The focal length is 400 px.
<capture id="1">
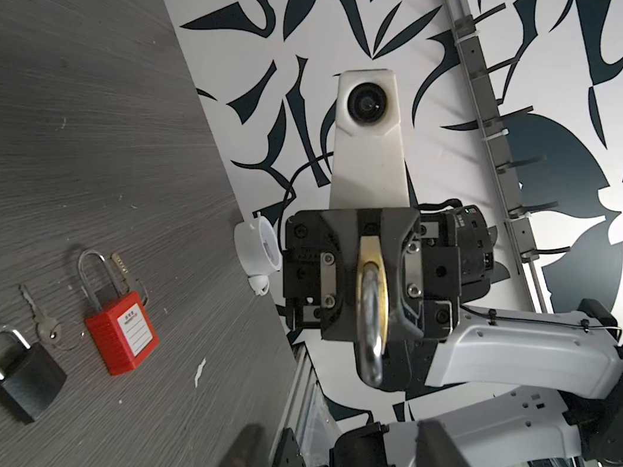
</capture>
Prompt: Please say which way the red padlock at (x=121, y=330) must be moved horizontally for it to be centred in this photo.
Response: Right

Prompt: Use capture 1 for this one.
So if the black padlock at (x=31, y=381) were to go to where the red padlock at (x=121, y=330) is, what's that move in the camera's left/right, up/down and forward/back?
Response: 0.013 metres to the right, 0.009 metres up and 0.068 metres forward

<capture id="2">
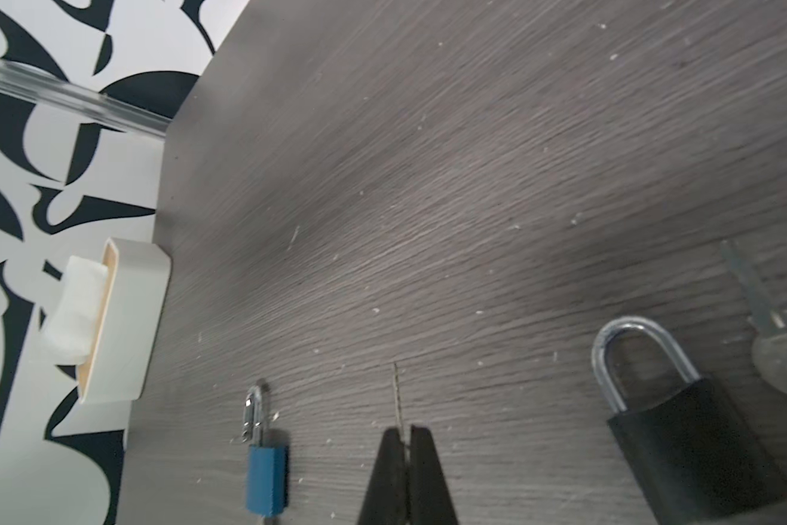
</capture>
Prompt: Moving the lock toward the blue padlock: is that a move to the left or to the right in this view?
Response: Left

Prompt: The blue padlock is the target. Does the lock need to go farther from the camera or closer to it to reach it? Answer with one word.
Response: Farther

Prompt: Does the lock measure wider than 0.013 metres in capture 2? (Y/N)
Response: Y

